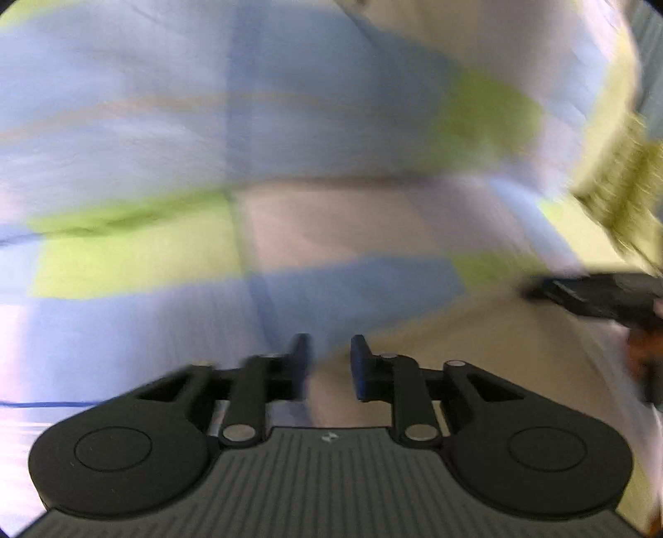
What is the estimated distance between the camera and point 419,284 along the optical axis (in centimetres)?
24.8

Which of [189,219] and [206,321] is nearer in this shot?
[206,321]

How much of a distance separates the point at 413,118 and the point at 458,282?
0.163 m

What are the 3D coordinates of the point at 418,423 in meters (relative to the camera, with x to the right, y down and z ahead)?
(0.020, 0.035, 0.063)

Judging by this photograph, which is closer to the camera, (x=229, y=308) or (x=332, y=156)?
(x=229, y=308)

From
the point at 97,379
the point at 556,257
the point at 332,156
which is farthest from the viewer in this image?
the point at 556,257

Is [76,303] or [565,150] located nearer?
[76,303]

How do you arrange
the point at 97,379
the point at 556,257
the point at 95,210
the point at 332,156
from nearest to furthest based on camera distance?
the point at 97,379 < the point at 95,210 < the point at 332,156 < the point at 556,257

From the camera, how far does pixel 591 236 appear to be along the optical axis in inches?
22.59

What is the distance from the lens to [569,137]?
0.351 m

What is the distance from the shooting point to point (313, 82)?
0.199 m

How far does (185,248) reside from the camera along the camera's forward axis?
0.218 metres

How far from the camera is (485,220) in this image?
13.28 inches

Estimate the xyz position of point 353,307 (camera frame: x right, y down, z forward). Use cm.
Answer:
(1.5, 2.5, 22.1)

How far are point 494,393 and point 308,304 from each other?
0.506 ft

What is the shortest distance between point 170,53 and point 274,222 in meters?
0.158

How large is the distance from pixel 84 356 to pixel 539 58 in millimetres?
500

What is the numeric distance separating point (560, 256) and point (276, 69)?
16.61 inches

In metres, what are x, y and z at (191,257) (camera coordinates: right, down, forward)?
(-0.105, -0.012, 0.214)

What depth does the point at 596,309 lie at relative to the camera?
0.570ft

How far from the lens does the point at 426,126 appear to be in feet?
0.927

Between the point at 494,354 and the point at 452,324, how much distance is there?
45mm

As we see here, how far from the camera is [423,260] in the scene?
26.7 cm
